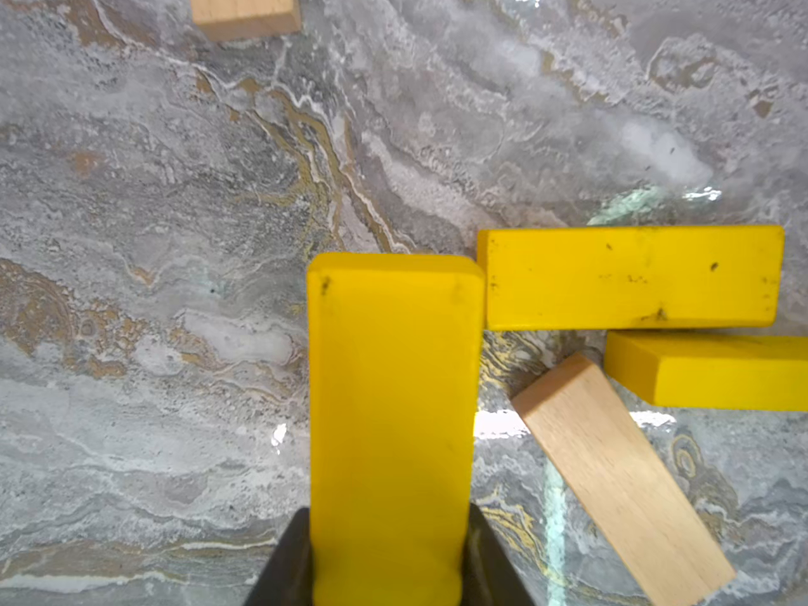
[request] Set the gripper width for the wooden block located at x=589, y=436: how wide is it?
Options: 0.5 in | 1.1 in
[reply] 1.1 in
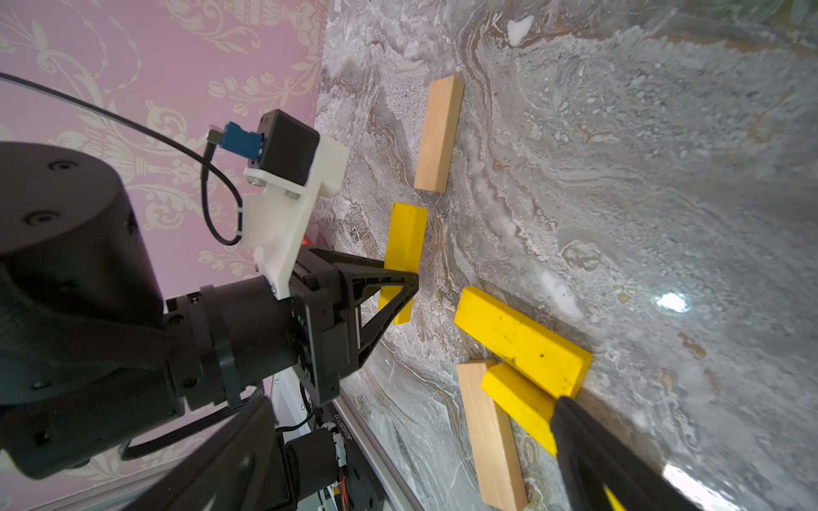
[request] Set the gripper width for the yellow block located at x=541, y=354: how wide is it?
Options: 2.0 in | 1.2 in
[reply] 1.2 in
